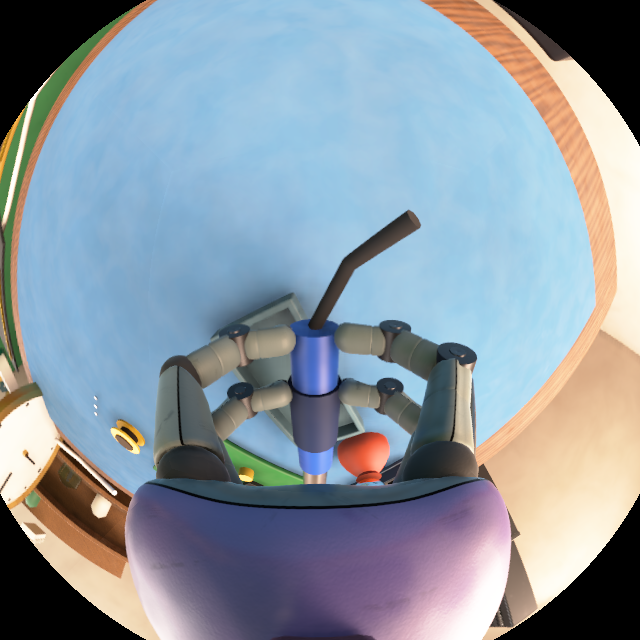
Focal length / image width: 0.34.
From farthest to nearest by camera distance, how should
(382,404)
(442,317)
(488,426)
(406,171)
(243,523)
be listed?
(488,426), (442,317), (406,171), (382,404), (243,523)

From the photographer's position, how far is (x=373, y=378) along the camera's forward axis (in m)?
0.20

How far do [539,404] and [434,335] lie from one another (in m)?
0.40

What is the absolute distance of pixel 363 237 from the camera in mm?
154

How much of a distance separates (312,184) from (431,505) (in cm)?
17.4

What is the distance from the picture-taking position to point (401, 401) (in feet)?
0.34

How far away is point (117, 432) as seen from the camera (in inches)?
8.64

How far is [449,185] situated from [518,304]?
0.15 m

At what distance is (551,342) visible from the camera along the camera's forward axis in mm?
200

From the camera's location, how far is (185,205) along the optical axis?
138 millimetres

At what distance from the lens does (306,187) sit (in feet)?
0.46

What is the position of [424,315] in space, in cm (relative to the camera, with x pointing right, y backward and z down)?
(9.2, -17.8, -0.4)

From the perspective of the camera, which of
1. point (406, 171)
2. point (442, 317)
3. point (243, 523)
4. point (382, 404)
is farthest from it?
point (442, 317)

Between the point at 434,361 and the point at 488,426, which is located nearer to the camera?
the point at 434,361

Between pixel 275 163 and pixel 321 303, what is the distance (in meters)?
0.11

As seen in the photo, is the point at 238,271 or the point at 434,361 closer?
the point at 434,361

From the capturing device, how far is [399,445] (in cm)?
24.9

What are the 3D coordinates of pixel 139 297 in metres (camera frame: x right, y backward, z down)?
(-0.179, -0.165, -0.022)

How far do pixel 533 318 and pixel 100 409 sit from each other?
27.70 inches

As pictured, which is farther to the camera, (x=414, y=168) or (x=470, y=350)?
(x=414, y=168)

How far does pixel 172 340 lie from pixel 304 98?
24.6 cm

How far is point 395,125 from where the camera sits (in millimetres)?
117

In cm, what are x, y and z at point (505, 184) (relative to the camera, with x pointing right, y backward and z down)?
(18.0, -12.9, -13.1)
